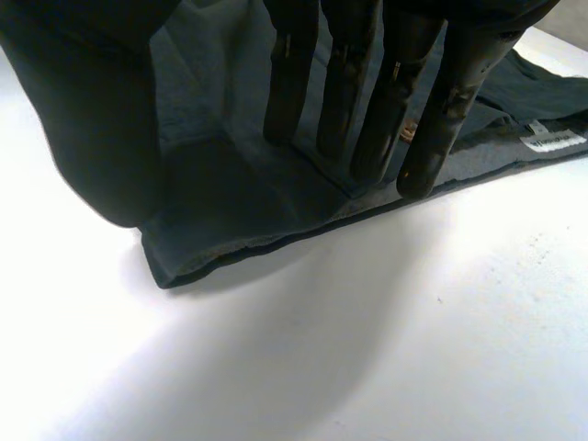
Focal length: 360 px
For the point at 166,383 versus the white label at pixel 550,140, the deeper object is the white label at pixel 550,140.
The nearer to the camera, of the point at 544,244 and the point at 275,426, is the point at 275,426.
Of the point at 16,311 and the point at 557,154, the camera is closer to the point at 16,311.
